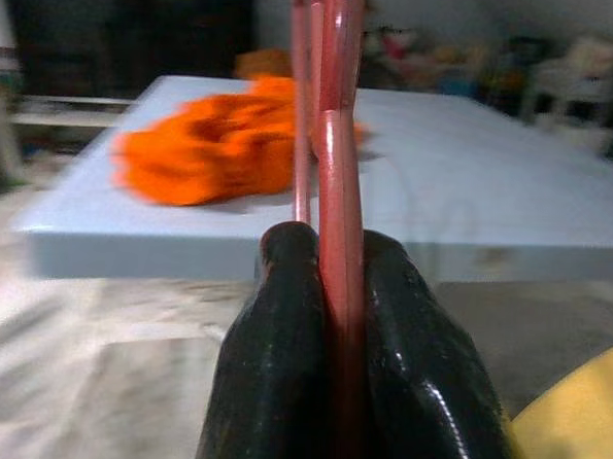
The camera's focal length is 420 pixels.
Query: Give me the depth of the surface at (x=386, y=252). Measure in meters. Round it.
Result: Roughly 0.07 meters.
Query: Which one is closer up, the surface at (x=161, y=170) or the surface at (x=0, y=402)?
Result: The surface at (x=161, y=170).
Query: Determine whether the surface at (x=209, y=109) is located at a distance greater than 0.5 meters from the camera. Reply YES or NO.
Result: NO.
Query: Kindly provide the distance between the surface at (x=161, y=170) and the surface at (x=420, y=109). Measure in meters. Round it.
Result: Roughly 0.63 meters.
